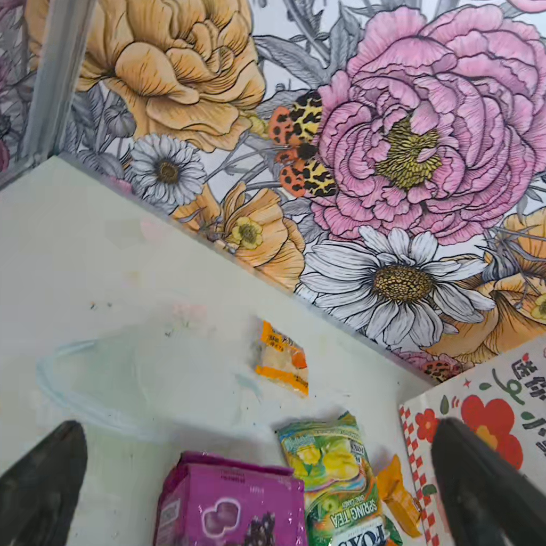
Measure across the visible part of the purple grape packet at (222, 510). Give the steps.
Real span ≈ 13.8 cm
Edge pixels: (157, 510), (303, 510)
Span in the image = 303 − 157 = 146 px
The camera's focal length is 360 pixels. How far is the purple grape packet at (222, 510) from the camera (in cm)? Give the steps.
Distance = focal length × real span / span in the image = 360 × 13.8 / 146 = 34.0 cm
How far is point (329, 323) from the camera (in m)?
0.69
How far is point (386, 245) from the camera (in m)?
0.61
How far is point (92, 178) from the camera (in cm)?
59.4
